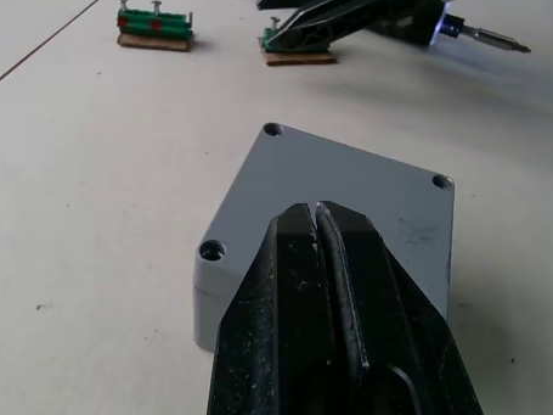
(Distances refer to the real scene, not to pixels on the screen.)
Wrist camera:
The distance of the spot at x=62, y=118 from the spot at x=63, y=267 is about 9.7 centimeters.
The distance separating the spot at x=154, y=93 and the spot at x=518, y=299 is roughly 22.1 centimeters.
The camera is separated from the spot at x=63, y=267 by 19.8 centimeters.
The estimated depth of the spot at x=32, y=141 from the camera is 24.2 centimeters.
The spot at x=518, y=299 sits 21.6 centimeters from the camera.
